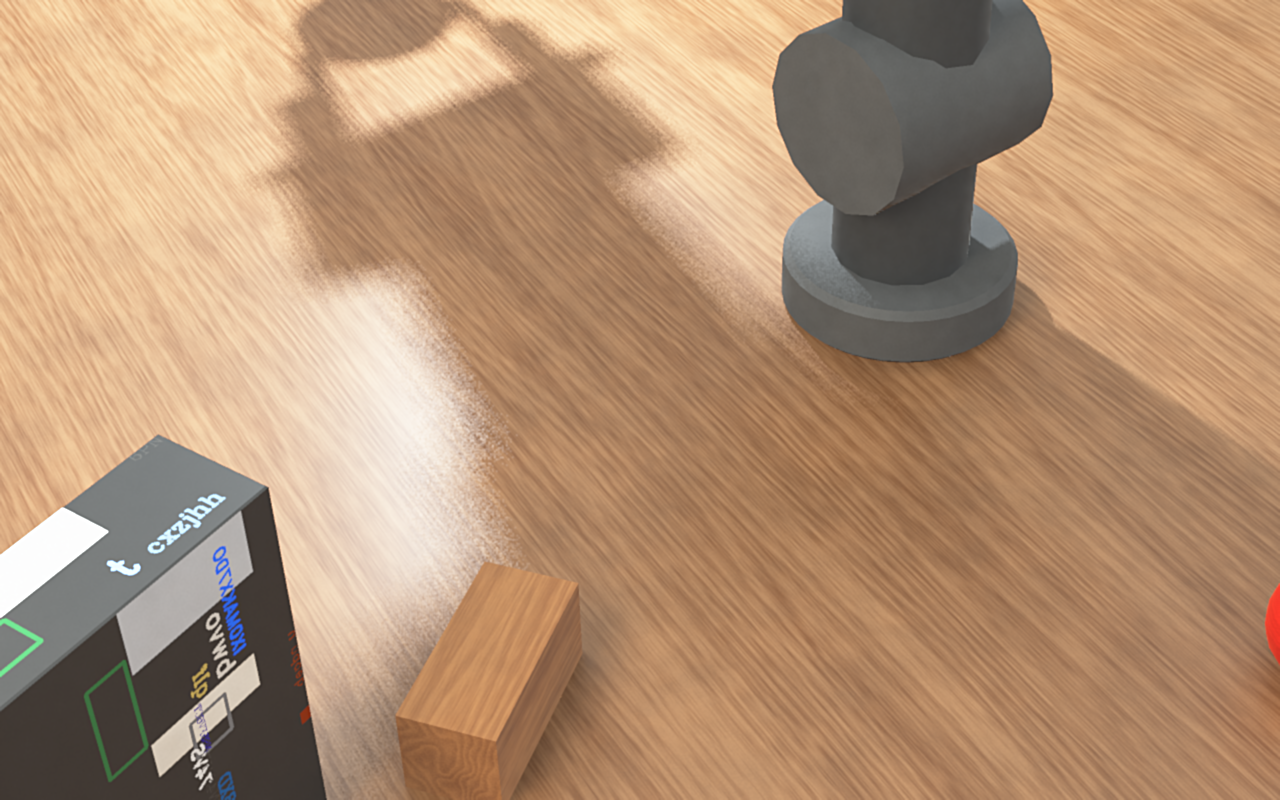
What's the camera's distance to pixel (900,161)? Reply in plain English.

Pixel (900,161) has a depth from the camera of 99.6 centimetres.

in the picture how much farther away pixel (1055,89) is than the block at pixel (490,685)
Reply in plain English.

Taking the block at pixel (490,685) as the reference, pixel (1055,89) is farther away by 46.0 centimetres.

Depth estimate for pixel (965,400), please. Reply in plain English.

Pixel (965,400) is at a depth of 106.3 centimetres.

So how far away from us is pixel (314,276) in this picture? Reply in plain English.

The depth of pixel (314,276) is 116.3 centimetres.

